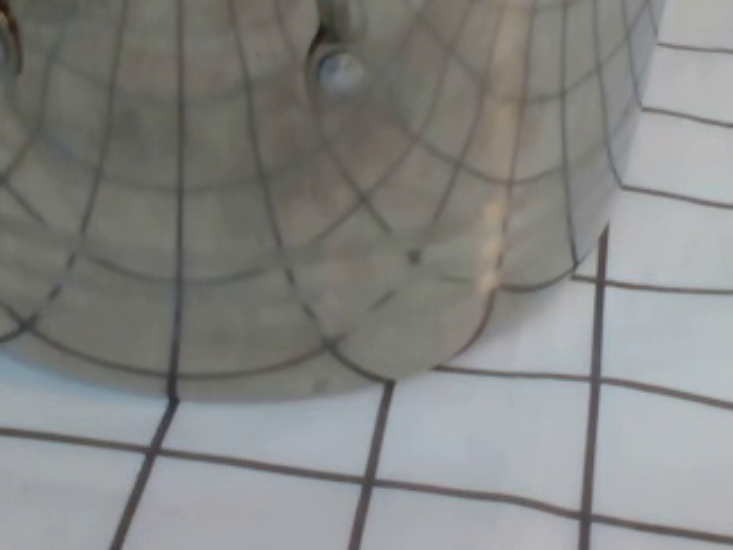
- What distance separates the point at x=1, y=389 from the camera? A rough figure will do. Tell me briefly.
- In this image, the depth of the point at x=1, y=389 is roughly 32 cm.
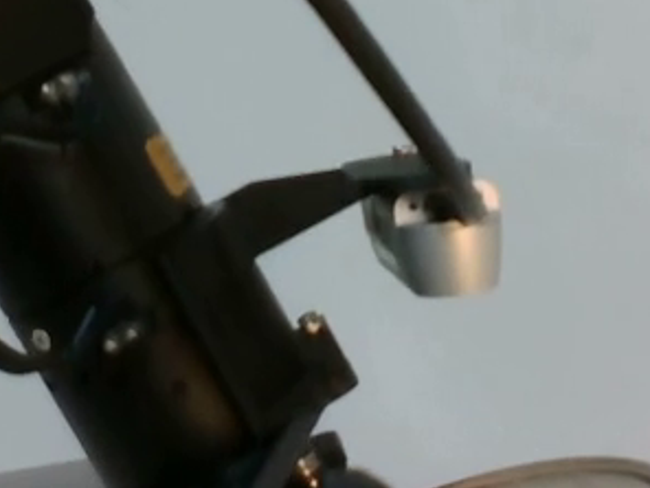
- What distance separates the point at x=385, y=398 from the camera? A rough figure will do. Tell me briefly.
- In this image, the depth of the point at x=385, y=398 is roughly 69 cm.
